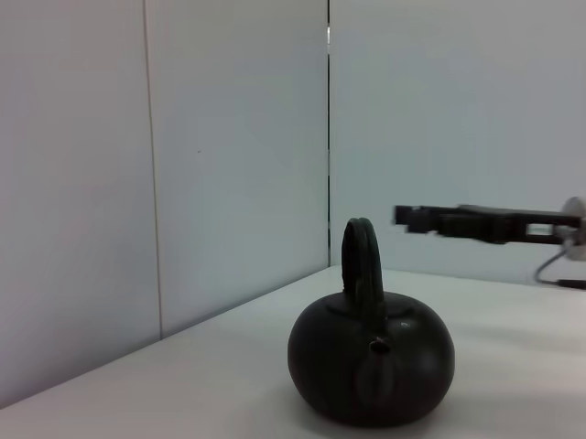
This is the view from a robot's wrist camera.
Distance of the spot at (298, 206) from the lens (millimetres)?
around 887 mm
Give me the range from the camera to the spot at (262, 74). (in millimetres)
around 779 mm
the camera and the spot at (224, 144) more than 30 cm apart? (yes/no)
yes
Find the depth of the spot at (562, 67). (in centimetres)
around 77.2 cm
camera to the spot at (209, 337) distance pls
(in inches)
around 25.3 in
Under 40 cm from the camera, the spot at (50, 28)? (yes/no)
no
